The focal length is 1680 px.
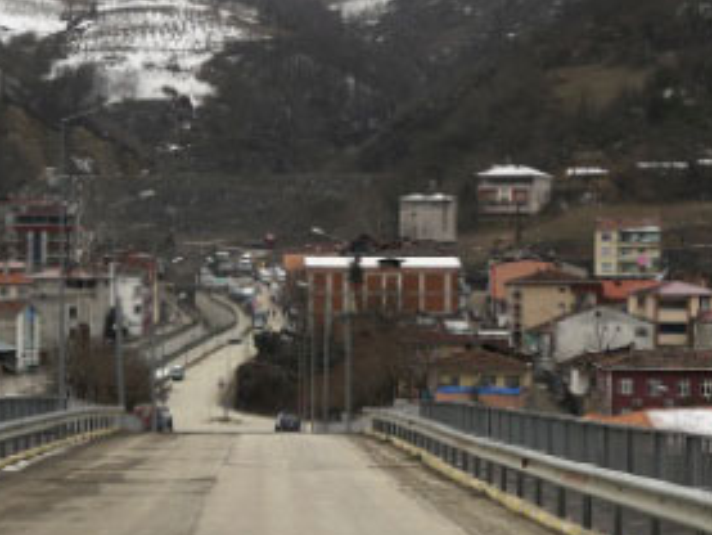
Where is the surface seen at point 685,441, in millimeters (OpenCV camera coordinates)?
(2758, 1464, 14329)

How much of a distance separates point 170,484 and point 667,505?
43.1ft

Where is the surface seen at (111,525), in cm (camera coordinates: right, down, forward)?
(-257, 272, 1755)

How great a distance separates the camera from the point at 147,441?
48.0 m

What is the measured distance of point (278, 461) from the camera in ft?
114

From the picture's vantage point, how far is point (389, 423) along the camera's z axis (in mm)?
48577

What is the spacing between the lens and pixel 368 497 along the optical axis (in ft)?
77.3

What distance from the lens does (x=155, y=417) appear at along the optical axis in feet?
242

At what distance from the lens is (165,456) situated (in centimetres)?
3666

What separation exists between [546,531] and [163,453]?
20.8 m

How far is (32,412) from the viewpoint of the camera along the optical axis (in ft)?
129

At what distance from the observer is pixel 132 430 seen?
210ft

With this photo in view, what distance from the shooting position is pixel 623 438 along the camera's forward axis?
16.3m

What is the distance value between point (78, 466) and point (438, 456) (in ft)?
24.0

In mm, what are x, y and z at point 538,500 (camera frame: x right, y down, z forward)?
(2278, 2920, 21211)
